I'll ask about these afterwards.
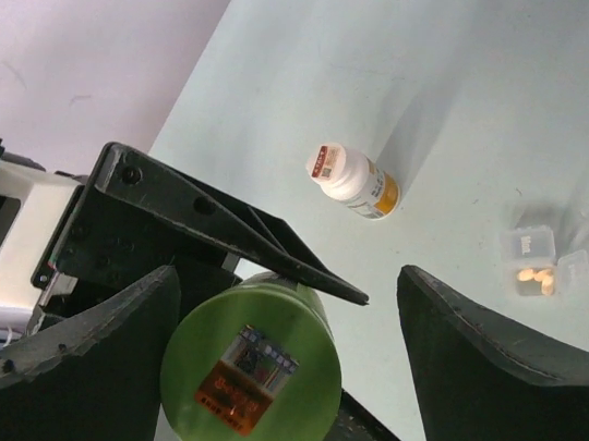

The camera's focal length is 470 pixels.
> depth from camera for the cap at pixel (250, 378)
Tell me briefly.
Around 12.4 cm.
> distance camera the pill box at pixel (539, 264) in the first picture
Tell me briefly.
Maybe 38.4 cm.
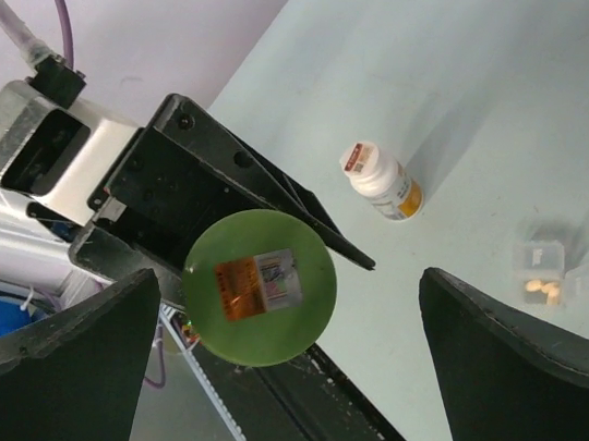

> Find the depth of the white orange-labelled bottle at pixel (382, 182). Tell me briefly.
It's 44.6 cm away.
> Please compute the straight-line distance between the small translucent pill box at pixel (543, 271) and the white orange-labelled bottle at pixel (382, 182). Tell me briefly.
Straight line: 16.0 cm.
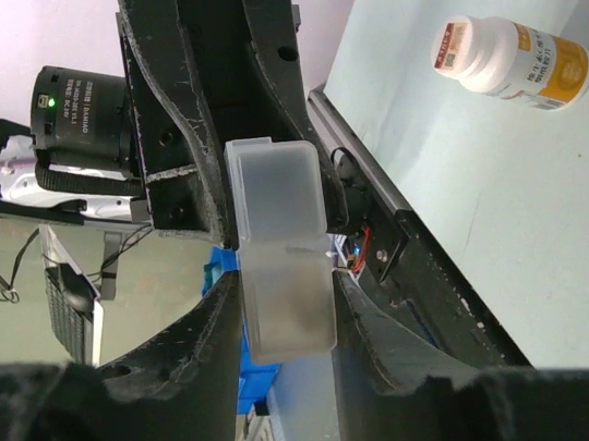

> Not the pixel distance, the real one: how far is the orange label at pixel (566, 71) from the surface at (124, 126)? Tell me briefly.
The distance is about 29.0 cm.
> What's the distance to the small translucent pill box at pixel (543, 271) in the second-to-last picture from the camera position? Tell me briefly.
About 40.3 cm.
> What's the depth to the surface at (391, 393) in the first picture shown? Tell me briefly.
Estimated at 43.1 cm.
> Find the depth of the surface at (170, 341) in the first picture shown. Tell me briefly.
12.4 cm.
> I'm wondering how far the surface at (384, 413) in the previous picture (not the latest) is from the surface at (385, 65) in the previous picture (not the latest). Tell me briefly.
Around 42.1 cm.
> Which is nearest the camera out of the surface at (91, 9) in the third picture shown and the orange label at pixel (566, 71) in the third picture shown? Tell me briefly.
Should be the orange label at pixel (566, 71) in the third picture shown.
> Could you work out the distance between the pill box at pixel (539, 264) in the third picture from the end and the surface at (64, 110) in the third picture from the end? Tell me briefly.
About 66.9 cm apart.
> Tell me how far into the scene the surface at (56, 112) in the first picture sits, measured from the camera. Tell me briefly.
About 70.0 cm.
